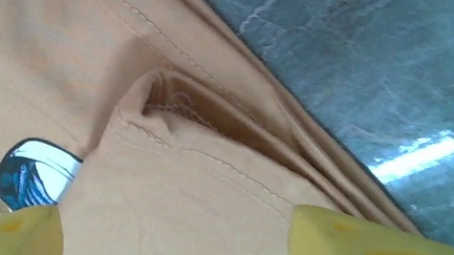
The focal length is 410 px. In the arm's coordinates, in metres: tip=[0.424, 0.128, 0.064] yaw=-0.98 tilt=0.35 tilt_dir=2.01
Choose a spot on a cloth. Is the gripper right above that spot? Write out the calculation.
Cloth: pixel (19, 41)
Spot straight below the gripper: (215, 141)
Gap right in the picture ≈ -0.072 m
Gap up in the picture ≈ 0.022 m
Picture right, in the arm's axes = (cos(yaw), sin(yaw)) = (cos(-0.98), sin(-0.98)) = (0.557, -0.830)
Picture up, in the arm's axes = (-sin(yaw), cos(yaw)) = (0.830, 0.557)
Move = gap right × picture right + gap up × picture up = -0.072 × (0.557, -0.830) + 0.022 × (0.830, 0.557) = (-0.022, 0.072) m
Target = tip + move = (0.424, 0.128) + (-0.022, 0.072) = (0.402, 0.200) m
Length of the move = √((-0.022)² + 0.072²) = 0.075 m
Lined up (within 0.02 m)? 0.075 ≥ 0.02, so no
